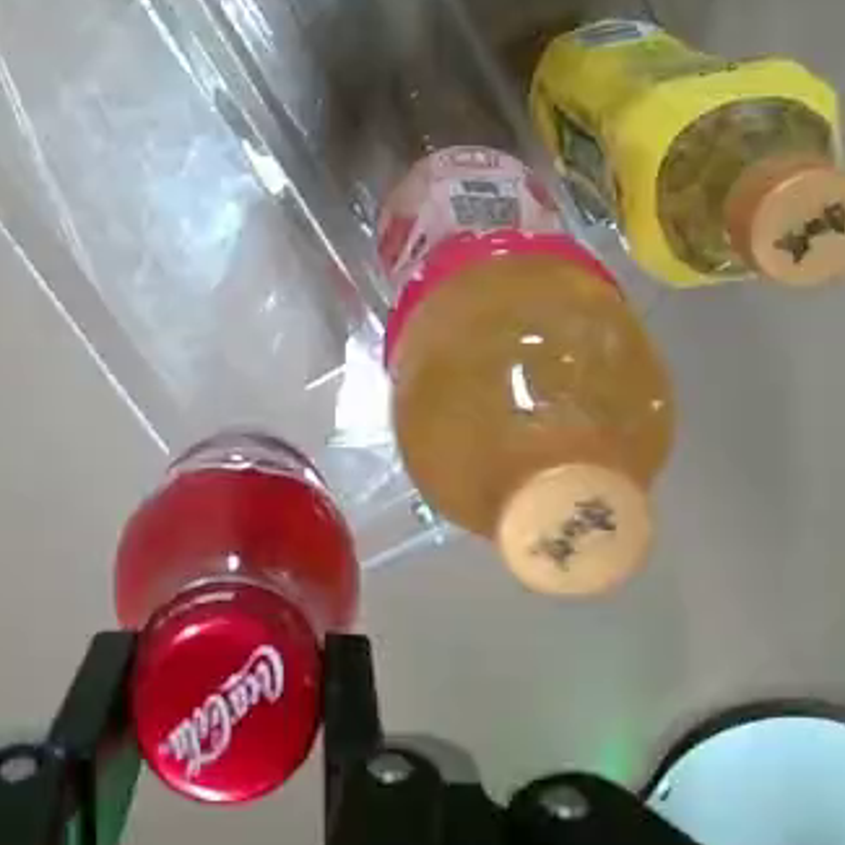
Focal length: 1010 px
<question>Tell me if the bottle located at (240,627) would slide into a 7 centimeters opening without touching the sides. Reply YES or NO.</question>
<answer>YES.</answer>
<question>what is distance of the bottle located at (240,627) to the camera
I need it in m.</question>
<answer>0.138</answer>
